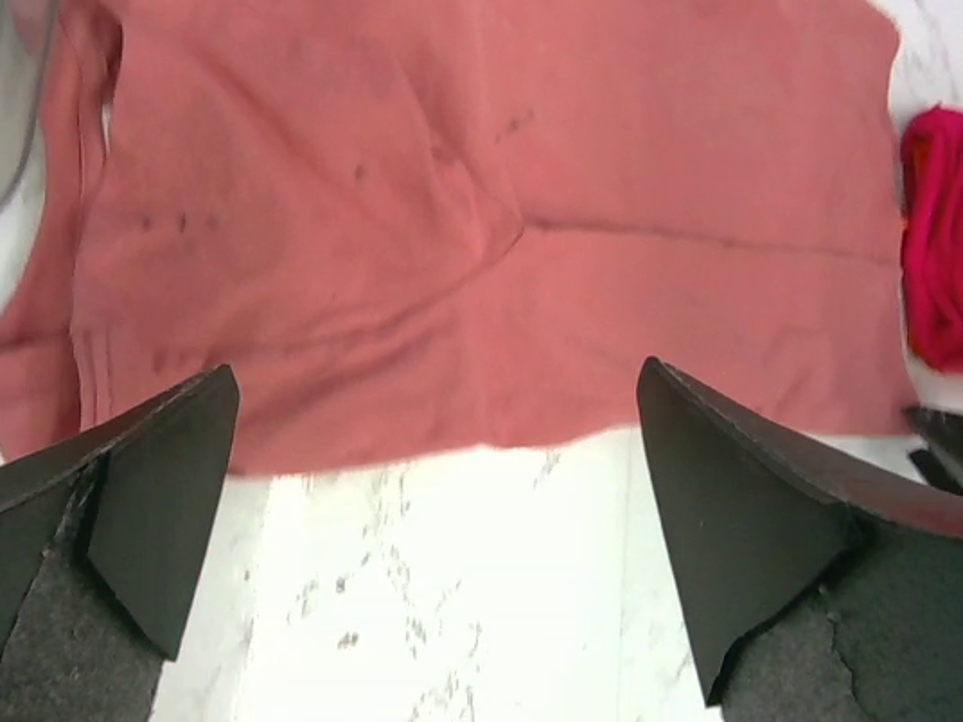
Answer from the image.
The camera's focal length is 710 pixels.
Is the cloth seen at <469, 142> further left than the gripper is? No.
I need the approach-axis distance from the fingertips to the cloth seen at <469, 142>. About 224 millimeters.
